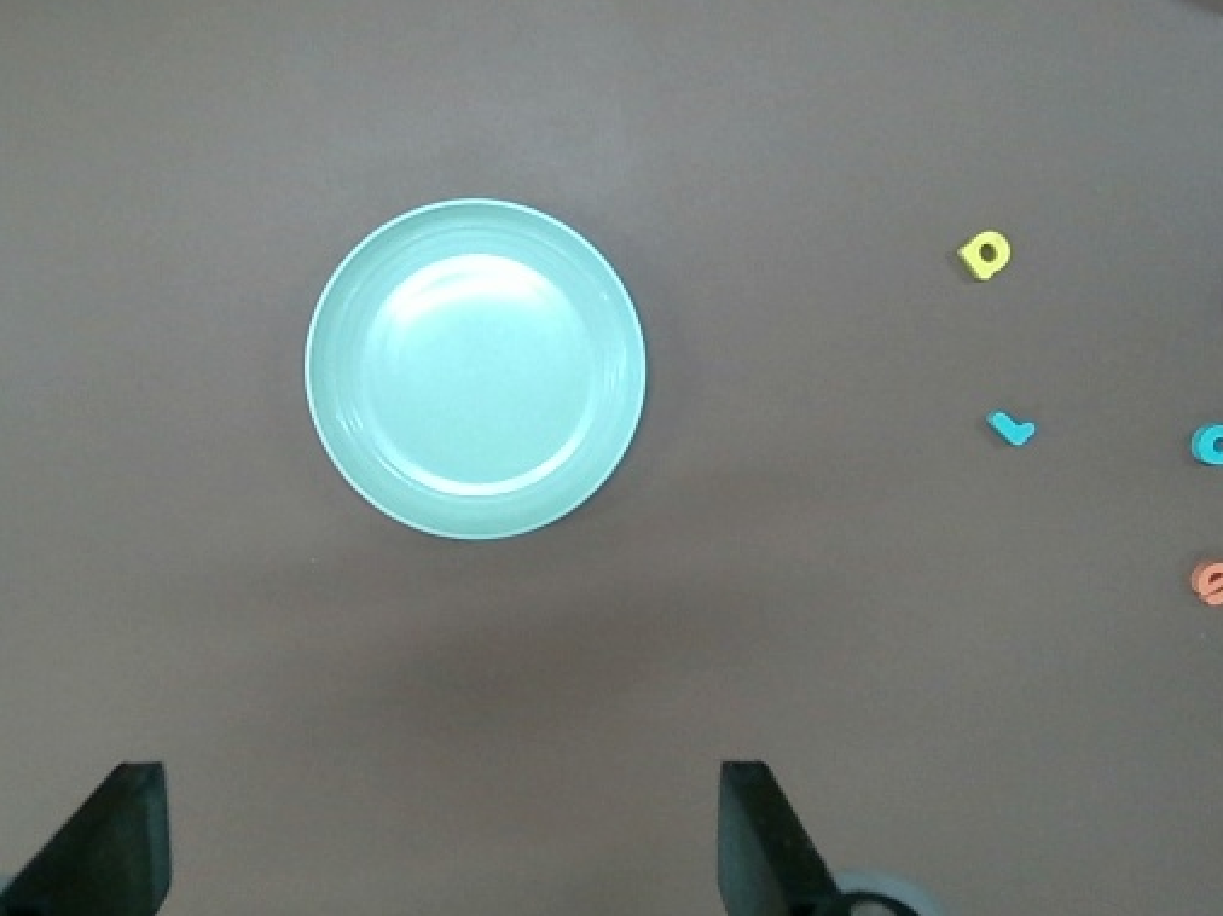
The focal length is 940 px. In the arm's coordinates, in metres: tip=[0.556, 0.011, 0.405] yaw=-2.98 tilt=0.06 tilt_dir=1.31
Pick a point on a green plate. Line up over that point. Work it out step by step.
Green plate: at (474, 351)
Going straight down, the gripper lands at: (504, 439)
Gap right in the picture ≈ -0.017 m
Gap up in the picture ≈ 0.052 m
Picture right, in the arm's axes = (cos(yaw), sin(yaw)) = (cos(-2.98), sin(-2.98)) = (-0.987, -0.161)
Picture up, in the arm's axes = (-sin(yaw), cos(yaw)) = (0.161, -0.987)
Move = gap right · picture right + gap up · picture up = -0.017 · (-0.987, -0.161) + 0.052 · (0.161, -0.987) = (0.025, -0.049) m
Goal = tip + move = (0.556, 0.011) + (0.025, -0.049) = (0.581, -0.038) m
Length of the move = √(0.025² + (-0.049)²) = 0.055 m
Lined up before moving (within 0.02 m)? 0.055 ≥ 0.02, so no
